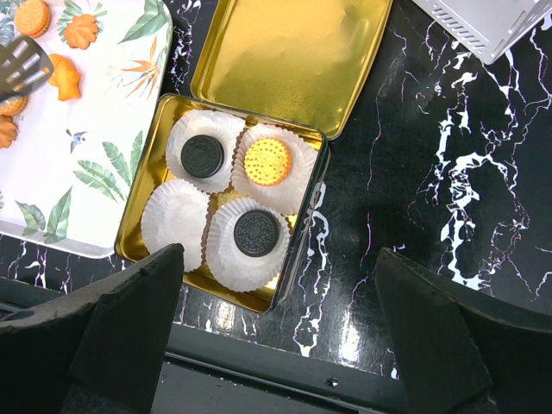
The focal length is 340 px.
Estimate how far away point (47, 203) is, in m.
0.410
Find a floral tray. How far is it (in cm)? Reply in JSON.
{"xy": [67, 170], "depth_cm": 40.4}
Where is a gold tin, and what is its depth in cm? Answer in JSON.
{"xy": [285, 59], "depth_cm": 35.1}
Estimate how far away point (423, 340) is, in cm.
9.8
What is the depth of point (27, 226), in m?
0.416
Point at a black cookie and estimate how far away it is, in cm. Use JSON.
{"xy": [257, 228], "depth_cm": 33.1}
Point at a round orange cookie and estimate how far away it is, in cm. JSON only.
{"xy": [267, 163], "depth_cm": 33.2}
